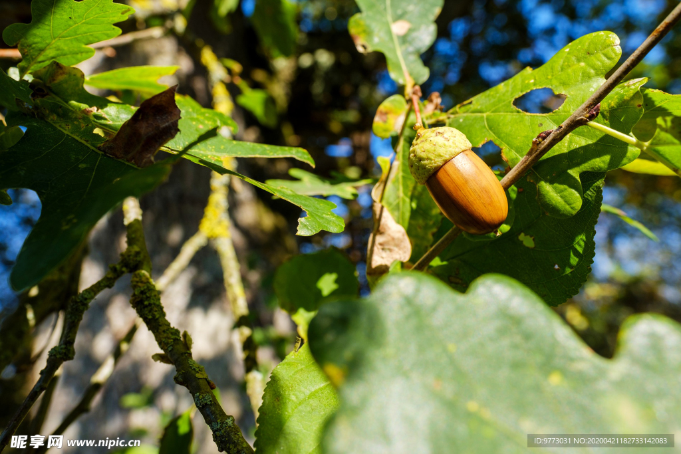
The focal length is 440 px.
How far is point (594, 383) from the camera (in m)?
0.068
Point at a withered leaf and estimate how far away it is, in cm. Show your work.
Position in the image: (145, 130)
Edge pixels: (118, 159), (176, 86)
Apparent size = √((176 − 118)² + (159 − 86)²) = 93 px
Actual size ≈ 2.2 cm
Depth = focal length × actual size / apparent size = 440 × 2.2 / 93 = 10.4 cm
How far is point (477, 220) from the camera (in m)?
0.106
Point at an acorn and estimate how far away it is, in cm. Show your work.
Position in the image: (458, 179)
Edge pixels: (419, 128), (497, 227)
Apparent size = √((497 − 419)² + (227 − 128)²) = 126 px
Actual size ≈ 3.2 cm
Depth = focal length × actual size / apparent size = 440 × 3.2 / 126 = 11.2 cm
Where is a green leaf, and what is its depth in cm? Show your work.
Position in the image: (578, 143)
Edge pixels: (473, 145), (645, 80)
Apparent size = √((645 − 473)² + (145 − 80)²) = 184 px
Actual size ≈ 4.7 cm
Depth = focal length × actual size / apparent size = 440 × 4.7 / 184 = 11.2 cm
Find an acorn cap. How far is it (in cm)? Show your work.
Position in the image: (434, 150)
Edge pixels: (409, 169), (459, 131)
Apparent size = √((459 − 409)² + (169 − 131)²) = 63 px
Actual size ≈ 1.7 cm
Depth = focal length × actual size / apparent size = 440 × 1.7 / 63 = 11.9 cm
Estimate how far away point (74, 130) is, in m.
0.112
